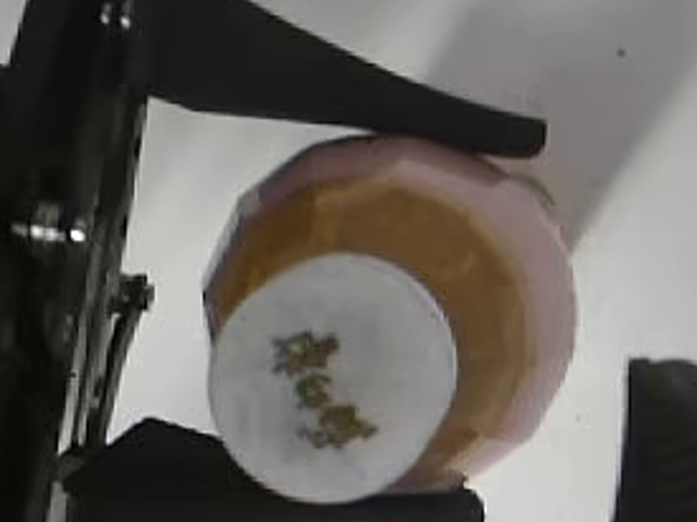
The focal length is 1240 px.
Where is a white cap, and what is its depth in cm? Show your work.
Location: (338, 358)
Opposite edges: (243, 469), (424, 288)
Apparent span = √((424 - 243)² + (469 - 288)²) = 256 px
Actual span ≈ 3.2 cm
Distance from the camera = focal length × actual span / apparent span = 1240 × 3.2 / 256 = 15.5 cm
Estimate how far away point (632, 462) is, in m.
0.115
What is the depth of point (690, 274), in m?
0.357
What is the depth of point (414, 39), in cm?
36.9
